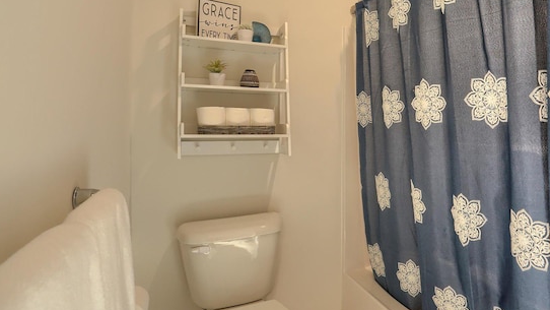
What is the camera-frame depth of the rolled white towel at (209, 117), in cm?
135.0
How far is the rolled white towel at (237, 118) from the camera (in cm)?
140.1
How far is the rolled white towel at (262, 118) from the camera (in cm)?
145.1
